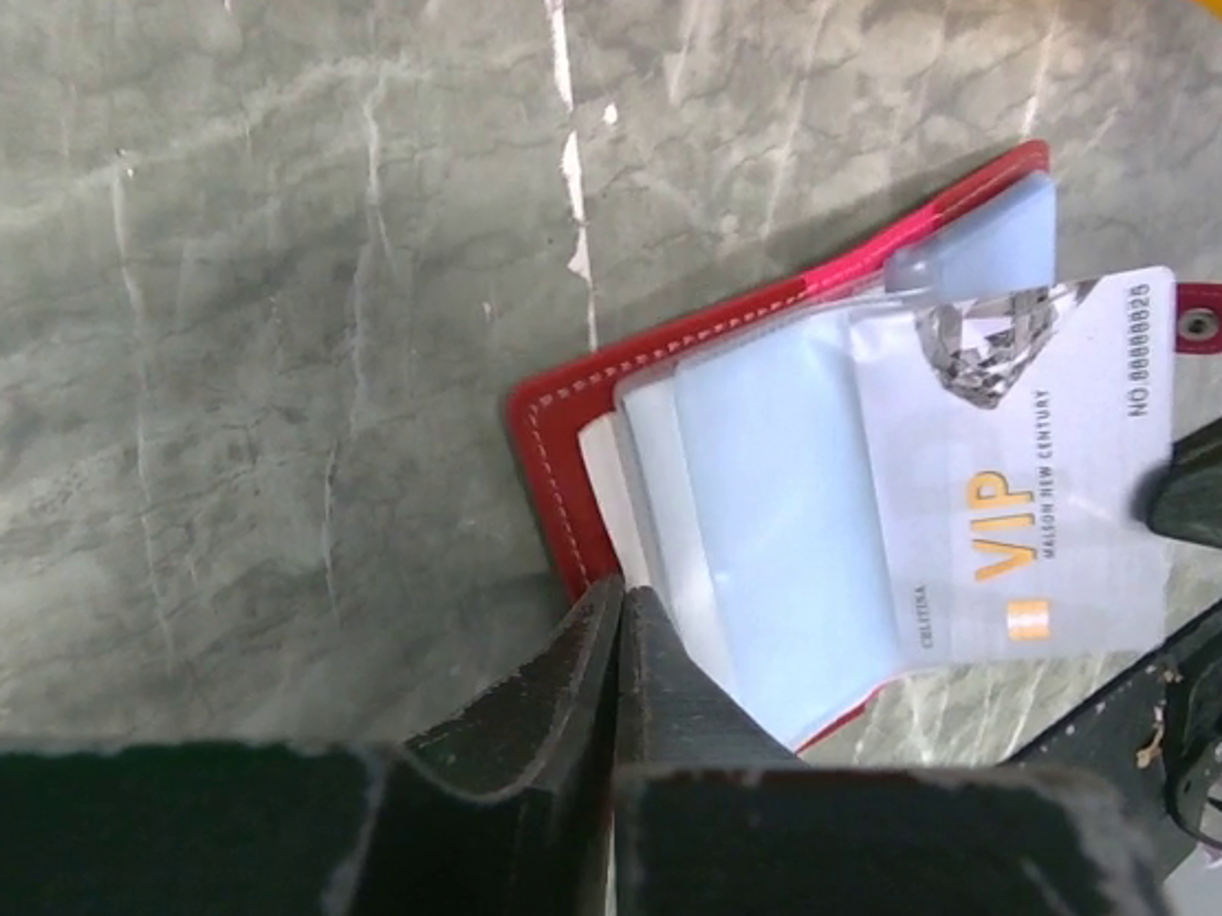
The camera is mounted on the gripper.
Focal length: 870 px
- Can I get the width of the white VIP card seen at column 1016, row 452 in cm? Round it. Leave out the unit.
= 5
